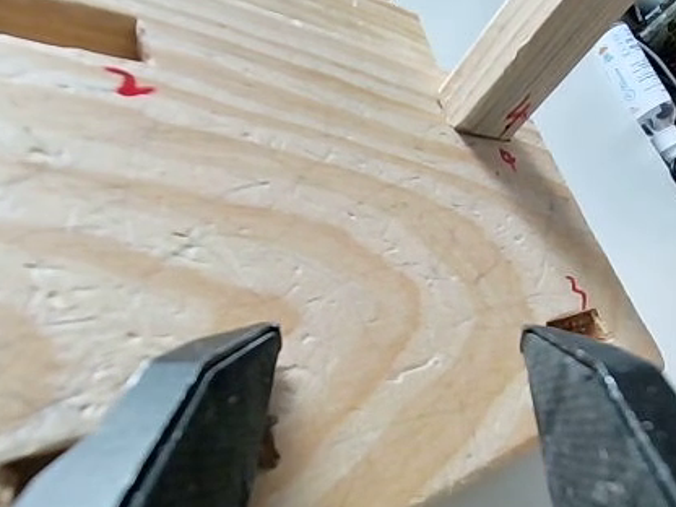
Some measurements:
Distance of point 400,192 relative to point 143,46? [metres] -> Around 0.074 metres, point to point.
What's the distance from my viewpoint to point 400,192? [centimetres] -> 14.9 centimetres from the camera.
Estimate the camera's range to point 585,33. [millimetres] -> Somewhere near 169 millimetres.
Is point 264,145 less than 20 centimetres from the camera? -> Yes.
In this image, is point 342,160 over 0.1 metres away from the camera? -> Yes.
